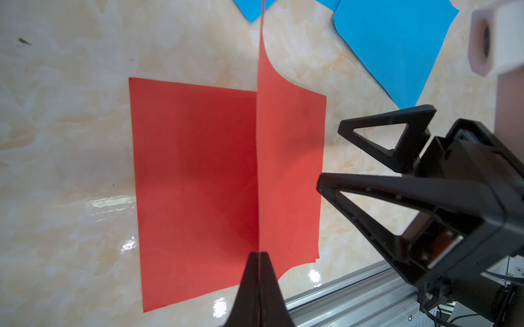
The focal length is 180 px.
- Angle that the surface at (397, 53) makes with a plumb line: 90°
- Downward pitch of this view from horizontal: 66°
